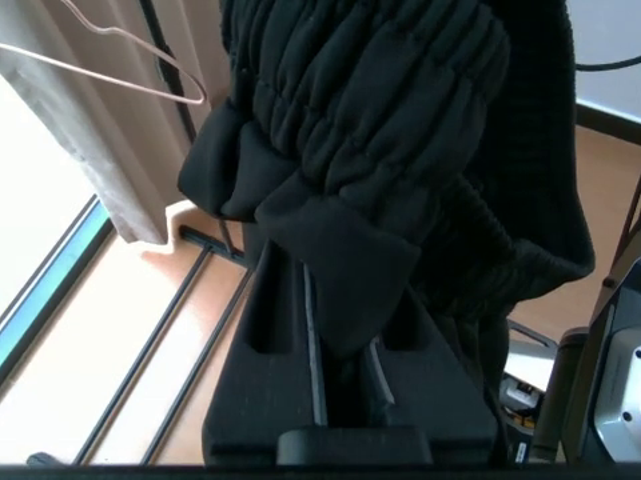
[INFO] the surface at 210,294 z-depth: 1.29 m
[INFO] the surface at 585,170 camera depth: 1.52 m
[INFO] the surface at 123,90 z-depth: 0.92 m
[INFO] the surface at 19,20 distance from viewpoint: 0.64 m
